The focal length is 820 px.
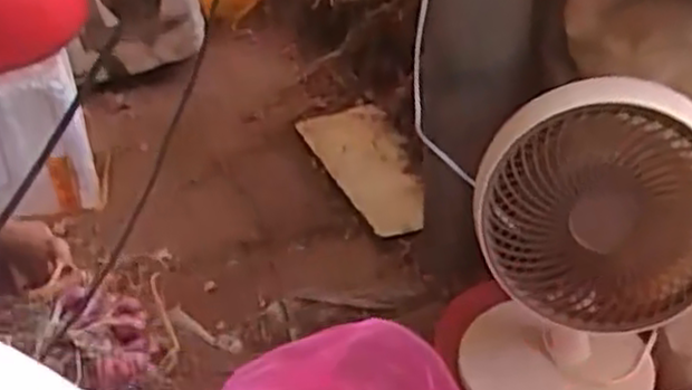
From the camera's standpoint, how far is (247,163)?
1.785 m

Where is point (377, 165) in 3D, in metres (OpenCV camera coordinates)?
(0.063, -0.057, 1.678)

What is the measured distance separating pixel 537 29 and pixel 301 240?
674 millimetres

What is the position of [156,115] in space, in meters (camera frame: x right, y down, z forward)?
(-0.439, -0.184, 1.900)

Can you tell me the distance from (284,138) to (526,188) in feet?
3.461

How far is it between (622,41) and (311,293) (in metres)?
0.604

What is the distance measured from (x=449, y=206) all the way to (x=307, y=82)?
0.679 metres

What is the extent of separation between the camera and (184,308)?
1.387 meters

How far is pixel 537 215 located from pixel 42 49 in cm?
94.0

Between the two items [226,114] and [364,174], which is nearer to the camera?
[364,174]

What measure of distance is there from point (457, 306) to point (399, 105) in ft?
2.496

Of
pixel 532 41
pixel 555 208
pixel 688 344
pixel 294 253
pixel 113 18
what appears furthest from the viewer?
pixel 113 18

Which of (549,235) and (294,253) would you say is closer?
(549,235)

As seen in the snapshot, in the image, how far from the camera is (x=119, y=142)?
1.937m

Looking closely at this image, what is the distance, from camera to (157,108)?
6.232 ft

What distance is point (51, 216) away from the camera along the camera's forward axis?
5.050ft

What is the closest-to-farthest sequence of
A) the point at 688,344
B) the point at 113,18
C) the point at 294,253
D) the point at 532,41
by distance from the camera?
1. the point at 688,344
2. the point at 532,41
3. the point at 294,253
4. the point at 113,18

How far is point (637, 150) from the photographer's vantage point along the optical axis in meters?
0.776

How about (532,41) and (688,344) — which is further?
(532,41)

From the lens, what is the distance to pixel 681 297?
2.602 feet

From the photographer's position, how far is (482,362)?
958 mm

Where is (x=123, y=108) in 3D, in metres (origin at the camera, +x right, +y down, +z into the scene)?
(-0.519, -0.200, 1.905)

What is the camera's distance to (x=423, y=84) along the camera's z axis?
1.169 meters
